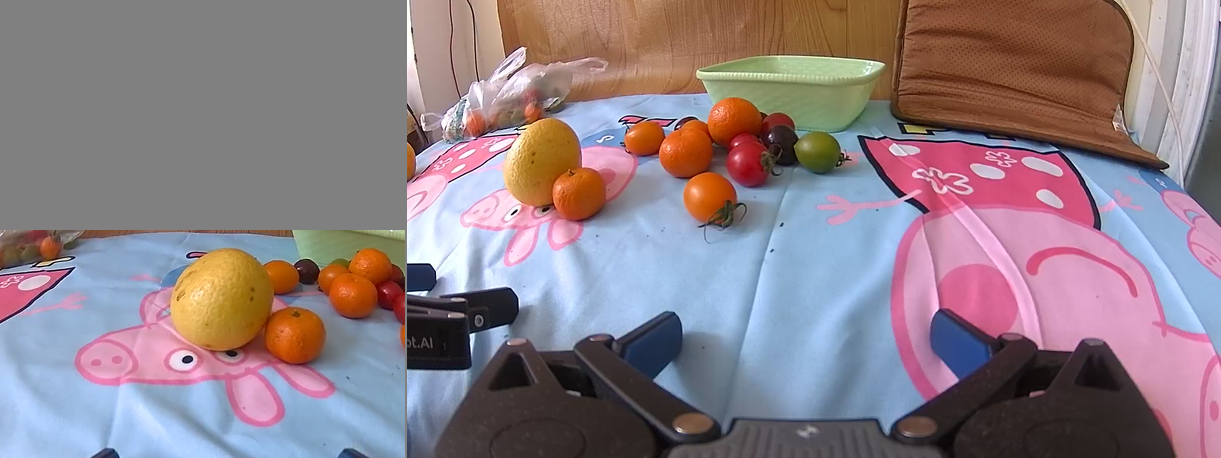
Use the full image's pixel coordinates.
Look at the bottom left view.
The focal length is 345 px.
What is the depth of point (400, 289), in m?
0.259
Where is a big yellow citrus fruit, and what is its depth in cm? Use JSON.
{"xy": [223, 300], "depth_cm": 18.2}
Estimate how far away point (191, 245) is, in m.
0.398
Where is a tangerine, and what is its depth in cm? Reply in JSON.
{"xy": [295, 335], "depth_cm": 19.3}
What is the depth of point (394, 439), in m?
0.159
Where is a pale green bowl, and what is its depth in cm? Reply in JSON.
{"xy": [359, 240], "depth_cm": 31.3}
